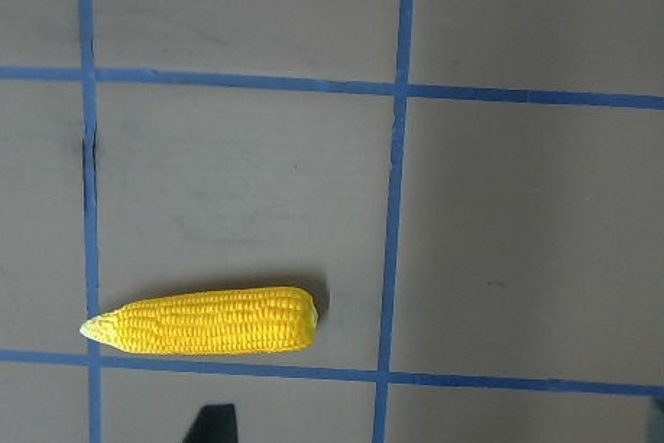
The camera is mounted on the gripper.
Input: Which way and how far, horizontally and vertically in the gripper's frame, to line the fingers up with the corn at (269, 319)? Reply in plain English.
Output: Move the gripper 0.098 metres left and 0.084 metres down.
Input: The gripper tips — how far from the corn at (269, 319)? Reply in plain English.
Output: 0.354 metres away.
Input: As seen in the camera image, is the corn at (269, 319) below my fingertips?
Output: No.
